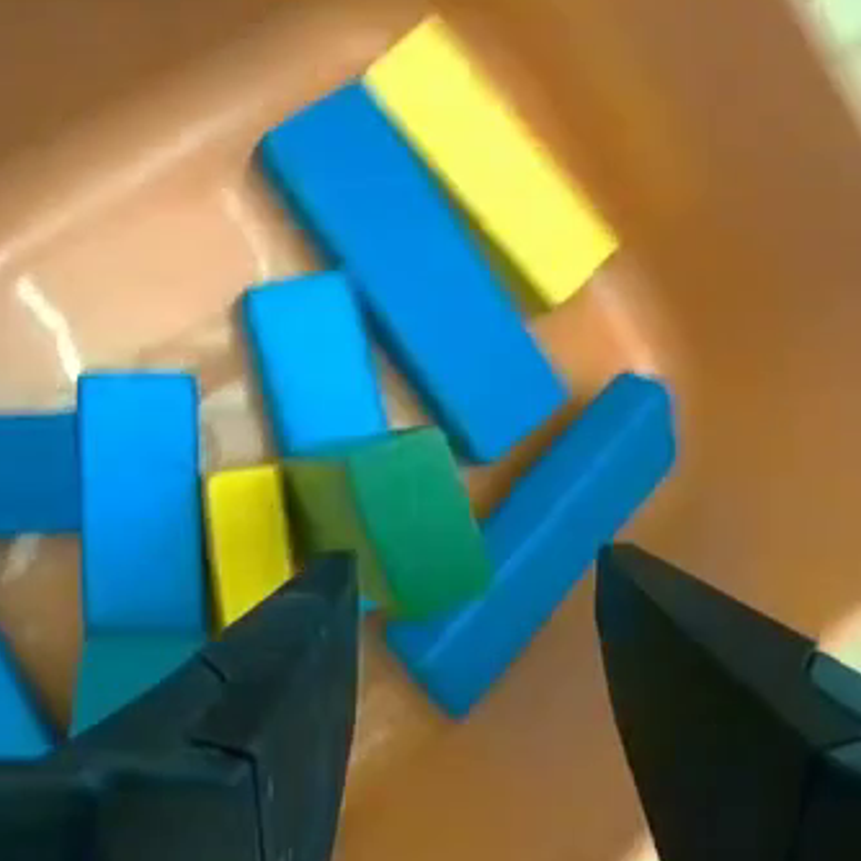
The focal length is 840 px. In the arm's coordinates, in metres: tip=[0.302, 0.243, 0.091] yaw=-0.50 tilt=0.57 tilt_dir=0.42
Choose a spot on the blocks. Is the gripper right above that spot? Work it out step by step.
Blocks: pixel (333, 473)
Spot straight below the gripper: (406, 590)
Offset right in the picture: about -0.009 m
Offset up in the picture: about 0.019 m
Picture right, in the arm's axes = (cos(yaw), sin(yaw)) = (cos(-0.50), sin(-0.50)) = (0.878, -0.479)
Picture up, in the arm's axes = (-sin(yaw), cos(yaw)) = (0.479, 0.878)
Move = offset right * picture right + offset up * picture up = -0.009 * (0.878, -0.479) + 0.019 * (0.479, 0.878) = (0.001, 0.021) m
Goal = tip + move = (0.302, 0.243) + (0.001, 0.021) = (0.303, 0.264) m
Distance to move = sqrt(0.001^2 + 0.021^2) = 0.021 m
Lined up (within 0.02 m)? 0.021 >= 0.02, so no
